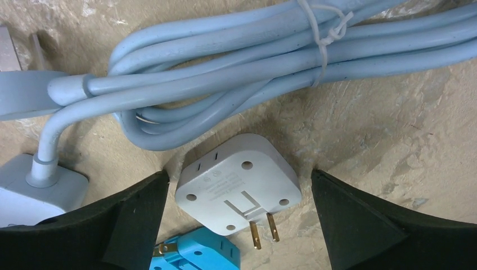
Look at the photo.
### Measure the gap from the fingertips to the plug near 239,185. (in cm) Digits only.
1.6

